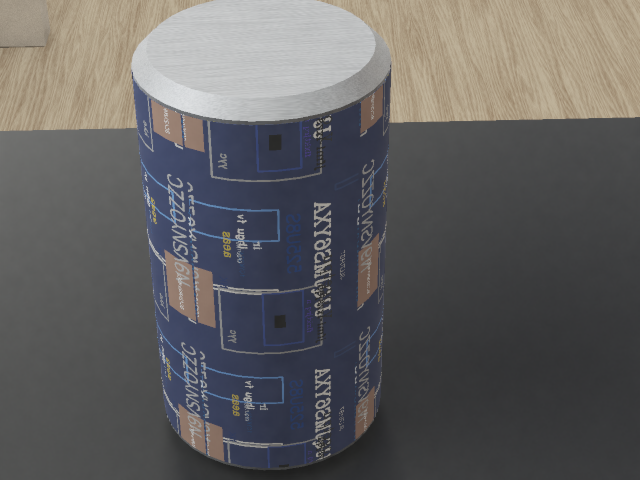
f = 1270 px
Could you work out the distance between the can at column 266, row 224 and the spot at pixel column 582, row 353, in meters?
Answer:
It's about 0.143 m.
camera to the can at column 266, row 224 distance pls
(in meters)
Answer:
It's roughly 0.315 m from the lens.
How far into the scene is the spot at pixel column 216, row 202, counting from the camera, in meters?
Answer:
0.313 m or so.
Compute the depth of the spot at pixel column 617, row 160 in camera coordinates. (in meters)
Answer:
It's 0.509 m away.
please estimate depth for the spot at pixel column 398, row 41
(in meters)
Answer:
1.987 m from the camera.
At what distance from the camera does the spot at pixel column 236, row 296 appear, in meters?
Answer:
I'd say 0.328 m.
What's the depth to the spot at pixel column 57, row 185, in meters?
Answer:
0.495 m, roughly.
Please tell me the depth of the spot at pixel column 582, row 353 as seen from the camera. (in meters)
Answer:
That's 0.411 m.
